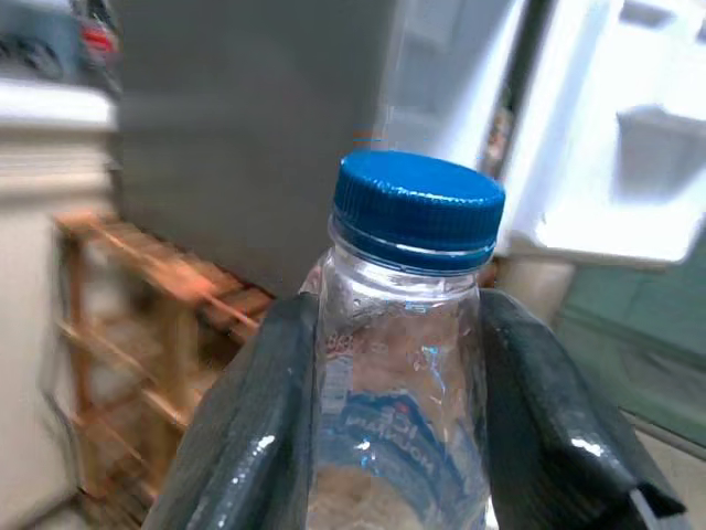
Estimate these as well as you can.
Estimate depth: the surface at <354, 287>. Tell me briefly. Its depth is about 78 mm.
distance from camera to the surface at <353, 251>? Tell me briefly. The camera is 76 mm from the surface at <353, 251>.
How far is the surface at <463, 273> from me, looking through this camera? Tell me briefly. Estimated at 75 mm.
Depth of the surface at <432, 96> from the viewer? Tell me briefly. About 731 mm from the camera.
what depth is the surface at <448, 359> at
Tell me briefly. It's 80 mm away.
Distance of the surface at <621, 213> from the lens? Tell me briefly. Depth: 749 mm.
